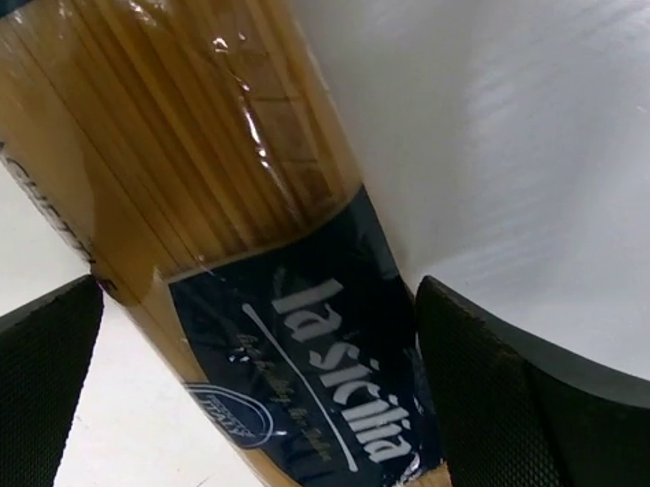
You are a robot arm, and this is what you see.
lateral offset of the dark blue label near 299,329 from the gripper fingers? right: 12 mm
